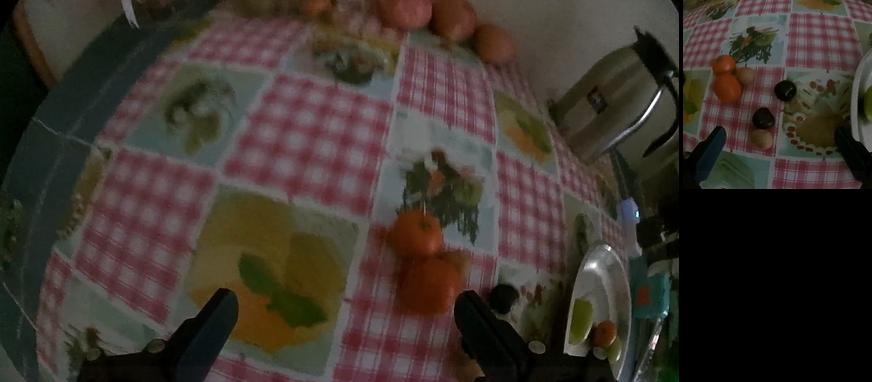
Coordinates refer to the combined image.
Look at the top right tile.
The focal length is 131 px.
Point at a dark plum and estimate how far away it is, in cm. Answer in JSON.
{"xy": [763, 118], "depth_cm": 15.1}
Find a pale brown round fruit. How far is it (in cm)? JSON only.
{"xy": [746, 75], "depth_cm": 17.1}
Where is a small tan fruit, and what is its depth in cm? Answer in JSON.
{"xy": [762, 139], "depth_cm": 14.2}
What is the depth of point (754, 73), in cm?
18.0
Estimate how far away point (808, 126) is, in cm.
16.0
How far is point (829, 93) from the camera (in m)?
0.169
